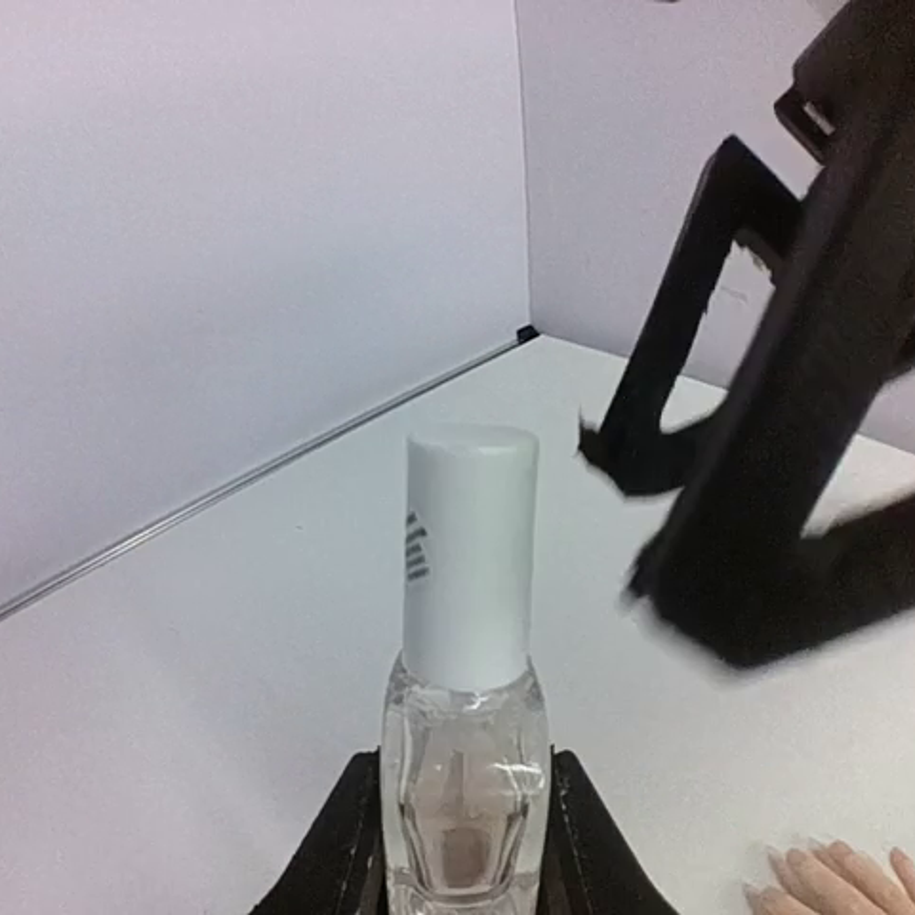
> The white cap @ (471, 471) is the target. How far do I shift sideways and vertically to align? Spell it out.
Left zero centimetres; up six centimetres
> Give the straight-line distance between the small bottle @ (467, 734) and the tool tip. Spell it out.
Three centimetres
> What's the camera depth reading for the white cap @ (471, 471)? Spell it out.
Seven centimetres
